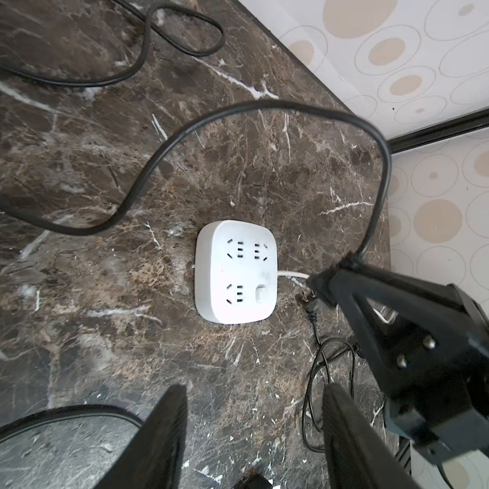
- How far am I from the white socket block at (235, 271), measured at the fingertips? Give it in mm.
- 182 mm
